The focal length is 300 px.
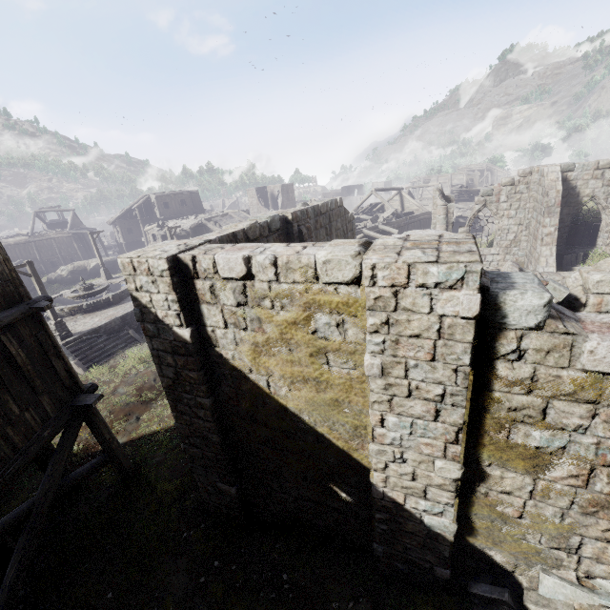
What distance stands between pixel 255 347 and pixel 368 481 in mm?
3345

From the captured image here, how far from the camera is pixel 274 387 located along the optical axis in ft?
18.9

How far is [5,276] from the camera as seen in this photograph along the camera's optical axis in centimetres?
687

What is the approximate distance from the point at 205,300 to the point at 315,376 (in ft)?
7.96

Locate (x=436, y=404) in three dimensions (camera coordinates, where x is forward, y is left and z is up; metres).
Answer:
(4.17, -1.79, -1.36)

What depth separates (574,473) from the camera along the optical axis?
4.16 meters

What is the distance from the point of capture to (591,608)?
15.0 feet

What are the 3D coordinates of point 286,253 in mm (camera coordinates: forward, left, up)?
(4668, 284, 795)

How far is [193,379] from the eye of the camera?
6246 millimetres

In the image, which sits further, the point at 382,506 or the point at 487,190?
the point at 487,190

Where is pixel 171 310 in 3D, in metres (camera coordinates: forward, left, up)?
(5.66, 2.49, -0.10)

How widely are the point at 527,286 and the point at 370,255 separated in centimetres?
189

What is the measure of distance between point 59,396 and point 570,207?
83.5ft

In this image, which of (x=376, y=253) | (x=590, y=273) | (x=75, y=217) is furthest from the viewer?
(x=75, y=217)

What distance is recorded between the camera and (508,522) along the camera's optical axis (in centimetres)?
486

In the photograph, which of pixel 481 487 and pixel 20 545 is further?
pixel 20 545

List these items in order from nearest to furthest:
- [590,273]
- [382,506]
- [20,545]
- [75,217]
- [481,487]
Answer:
[481,487] → [382,506] → [20,545] → [590,273] → [75,217]

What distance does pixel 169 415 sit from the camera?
1385cm

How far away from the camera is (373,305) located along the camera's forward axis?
12.9ft

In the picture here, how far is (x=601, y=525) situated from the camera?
432 cm

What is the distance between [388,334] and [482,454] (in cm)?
245

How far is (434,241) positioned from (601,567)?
18.2 feet

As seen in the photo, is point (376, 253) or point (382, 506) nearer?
point (376, 253)
